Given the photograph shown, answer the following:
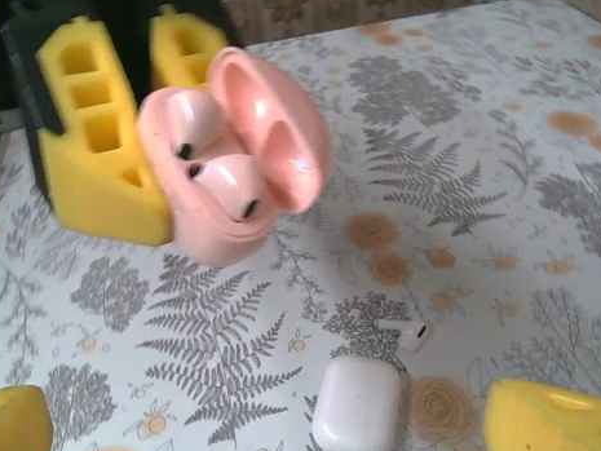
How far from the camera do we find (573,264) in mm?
372

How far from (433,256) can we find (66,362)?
0.269 m

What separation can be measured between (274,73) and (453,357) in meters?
0.253

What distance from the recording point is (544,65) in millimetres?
568

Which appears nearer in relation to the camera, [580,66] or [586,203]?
[586,203]

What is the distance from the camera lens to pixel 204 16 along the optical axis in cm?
15.4

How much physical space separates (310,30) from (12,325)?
1.890ft

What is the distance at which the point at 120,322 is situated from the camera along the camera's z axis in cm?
34.9

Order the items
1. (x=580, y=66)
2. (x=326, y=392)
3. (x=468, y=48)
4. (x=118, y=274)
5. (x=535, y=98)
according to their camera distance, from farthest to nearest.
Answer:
(x=468, y=48)
(x=580, y=66)
(x=535, y=98)
(x=118, y=274)
(x=326, y=392)

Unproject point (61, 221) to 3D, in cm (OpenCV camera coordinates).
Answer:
(-6.9, -0.1, 14.0)

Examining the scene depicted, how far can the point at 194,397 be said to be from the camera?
30.9cm

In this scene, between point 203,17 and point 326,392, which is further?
point 326,392

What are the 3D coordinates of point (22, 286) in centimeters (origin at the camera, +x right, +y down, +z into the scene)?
(-21.6, 4.7, 37.5)

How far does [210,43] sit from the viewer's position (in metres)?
0.151

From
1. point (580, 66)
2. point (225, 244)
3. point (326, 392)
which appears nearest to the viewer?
point (225, 244)

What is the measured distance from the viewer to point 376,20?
29.92 inches

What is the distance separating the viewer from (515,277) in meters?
0.365

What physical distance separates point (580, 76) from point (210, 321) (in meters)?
0.465

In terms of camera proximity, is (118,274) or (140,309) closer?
(140,309)

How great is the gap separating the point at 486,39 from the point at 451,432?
49.2cm

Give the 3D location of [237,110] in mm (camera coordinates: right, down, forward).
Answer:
(-17, -30, 131)

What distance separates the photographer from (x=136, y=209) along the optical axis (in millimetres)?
126

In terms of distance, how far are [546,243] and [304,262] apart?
0.588ft
